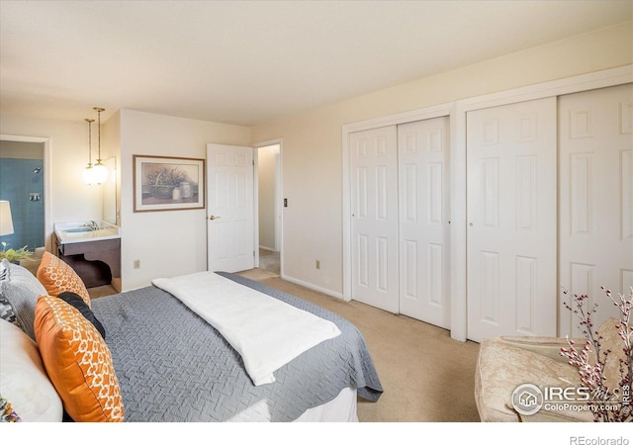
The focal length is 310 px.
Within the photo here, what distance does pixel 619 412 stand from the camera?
768mm

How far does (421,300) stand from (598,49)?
229 centimetres

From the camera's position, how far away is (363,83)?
9.93 feet

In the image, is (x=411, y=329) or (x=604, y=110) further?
(x=411, y=329)

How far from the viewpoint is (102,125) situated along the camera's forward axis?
14.8 feet

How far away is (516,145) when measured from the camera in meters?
2.38

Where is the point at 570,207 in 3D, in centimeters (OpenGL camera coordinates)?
(176, 11, -218)

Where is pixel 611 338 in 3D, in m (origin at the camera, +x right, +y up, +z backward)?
(1.32, -0.52, -1.40)

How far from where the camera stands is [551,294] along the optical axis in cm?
228

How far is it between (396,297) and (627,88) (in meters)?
2.36

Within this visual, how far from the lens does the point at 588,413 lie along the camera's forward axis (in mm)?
1151

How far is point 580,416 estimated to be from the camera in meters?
1.16

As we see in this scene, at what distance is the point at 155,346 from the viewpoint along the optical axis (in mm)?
1485

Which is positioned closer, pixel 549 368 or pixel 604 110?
pixel 549 368

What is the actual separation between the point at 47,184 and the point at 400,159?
14.9 feet

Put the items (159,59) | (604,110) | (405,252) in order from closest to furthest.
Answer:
(604,110) < (159,59) < (405,252)

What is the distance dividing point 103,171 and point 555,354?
475 centimetres

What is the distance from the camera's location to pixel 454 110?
8.71 ft

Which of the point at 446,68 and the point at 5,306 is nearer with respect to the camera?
the point at 5,306

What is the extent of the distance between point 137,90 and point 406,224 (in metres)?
3.03

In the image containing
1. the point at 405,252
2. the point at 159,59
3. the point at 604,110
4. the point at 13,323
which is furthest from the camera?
the point at 405,252

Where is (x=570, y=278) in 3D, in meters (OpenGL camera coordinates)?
(1.78, -0.39, -2.19)

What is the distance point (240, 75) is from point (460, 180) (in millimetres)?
2142
